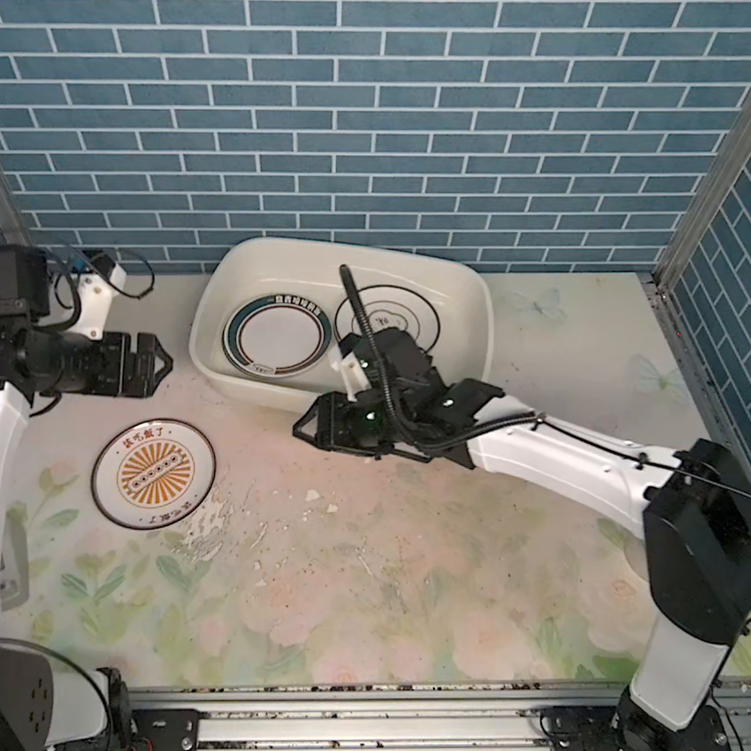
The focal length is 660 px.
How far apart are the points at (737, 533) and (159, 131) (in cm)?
91.7
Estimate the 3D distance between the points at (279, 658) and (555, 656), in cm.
34.5
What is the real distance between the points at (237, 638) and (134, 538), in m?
0.200
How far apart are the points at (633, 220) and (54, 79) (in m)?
0.989
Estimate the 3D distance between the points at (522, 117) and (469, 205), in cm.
18.0
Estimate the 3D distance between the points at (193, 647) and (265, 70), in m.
0.792
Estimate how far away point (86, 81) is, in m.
0.973
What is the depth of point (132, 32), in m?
0.915
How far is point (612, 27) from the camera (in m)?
0.911
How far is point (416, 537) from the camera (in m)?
0.917
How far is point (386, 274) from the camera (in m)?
1.169
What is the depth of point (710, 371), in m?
1.153
